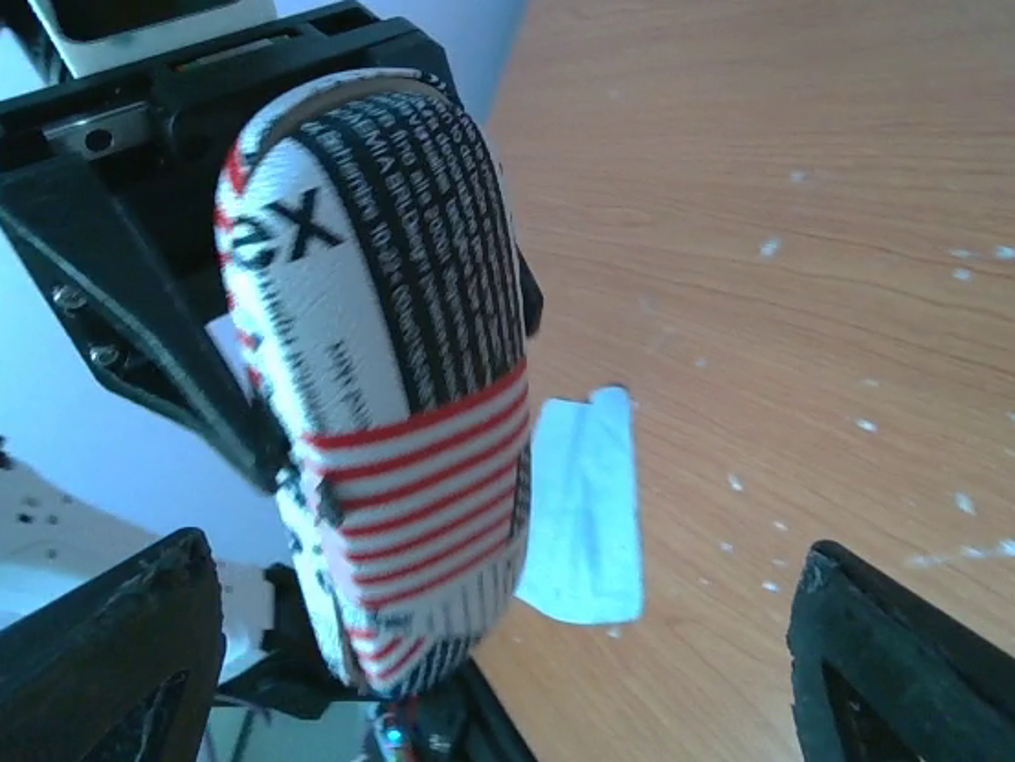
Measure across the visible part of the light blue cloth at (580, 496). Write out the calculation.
Physical size: about 13.3 cm
Edge pixels: (580, 403), (580, 623)
Apparent size = 623 - 403 = 220 px
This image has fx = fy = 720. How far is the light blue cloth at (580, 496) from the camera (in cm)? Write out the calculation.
Depth = focal length * physical size / apparent size = 720 * 13.3 / 220 = 43.5 cm
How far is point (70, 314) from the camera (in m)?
0.162
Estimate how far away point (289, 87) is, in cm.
17.4
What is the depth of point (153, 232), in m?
0.180
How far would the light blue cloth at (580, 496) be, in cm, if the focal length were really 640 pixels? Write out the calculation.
Depth = focal length * physical size / apparent size = 640 * 13.3 / 220 = 38.7 cm
